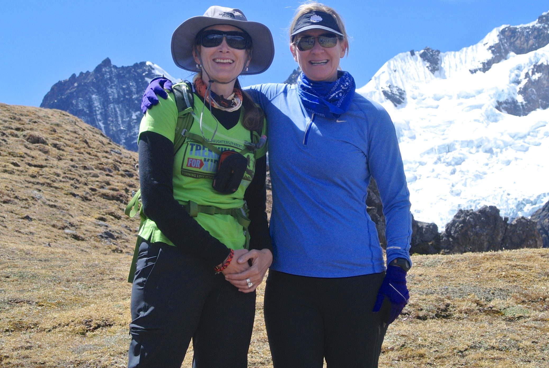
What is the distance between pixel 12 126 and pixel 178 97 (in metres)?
38.6

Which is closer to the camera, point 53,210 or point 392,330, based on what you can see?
point 392,330

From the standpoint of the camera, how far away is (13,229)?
1993cm

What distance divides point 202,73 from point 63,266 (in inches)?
449

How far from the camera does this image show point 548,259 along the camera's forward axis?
1160 cm

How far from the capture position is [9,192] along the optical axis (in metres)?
24.7

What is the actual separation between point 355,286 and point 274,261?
629 mm

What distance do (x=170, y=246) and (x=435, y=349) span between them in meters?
4.59

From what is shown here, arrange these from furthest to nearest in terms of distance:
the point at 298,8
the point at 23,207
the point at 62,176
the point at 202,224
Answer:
the point at 62,176 > the point at 23,207 > the point at 298,8 > the point at 202,224

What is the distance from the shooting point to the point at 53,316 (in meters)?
9.16

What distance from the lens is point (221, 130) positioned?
3928 mm

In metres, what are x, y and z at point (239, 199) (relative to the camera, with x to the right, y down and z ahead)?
(-0.25, 0.11, 3.97)

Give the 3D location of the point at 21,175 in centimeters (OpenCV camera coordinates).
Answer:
(-1287, -43, 2889)

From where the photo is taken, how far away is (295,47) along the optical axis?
14.5 feet

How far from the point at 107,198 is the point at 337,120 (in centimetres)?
2960

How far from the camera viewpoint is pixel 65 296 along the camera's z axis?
10786 millimetres

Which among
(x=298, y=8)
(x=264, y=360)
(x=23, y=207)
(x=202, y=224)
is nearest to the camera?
(x=202, y=224)

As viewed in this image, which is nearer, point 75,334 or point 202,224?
point 202,224

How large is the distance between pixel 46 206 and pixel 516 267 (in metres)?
20.5

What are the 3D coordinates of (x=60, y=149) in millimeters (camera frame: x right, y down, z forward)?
(-14433, -2326, 38234)

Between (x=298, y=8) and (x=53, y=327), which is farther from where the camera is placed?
(x=53, y=327)

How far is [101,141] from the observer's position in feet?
154

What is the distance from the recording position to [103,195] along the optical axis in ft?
105
